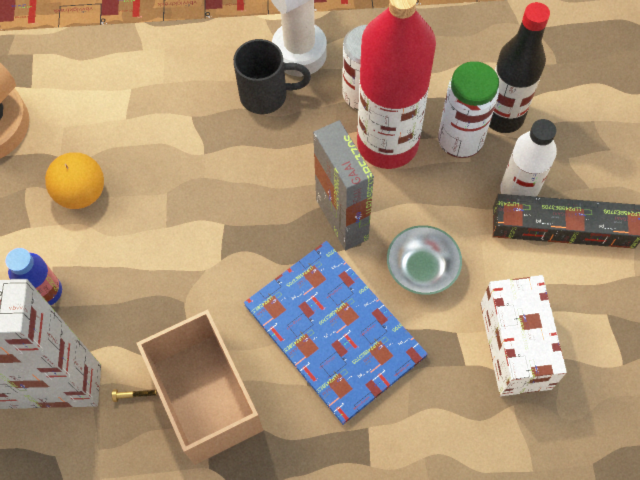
**camera to the box at (522, 336) distance pls**
1056 mm.

**Give me the depth of the bin at (200, 387).**
1116 mm.

**Along the viewing direction, how far away is the jar at (468, 109)?**
1129 mm.

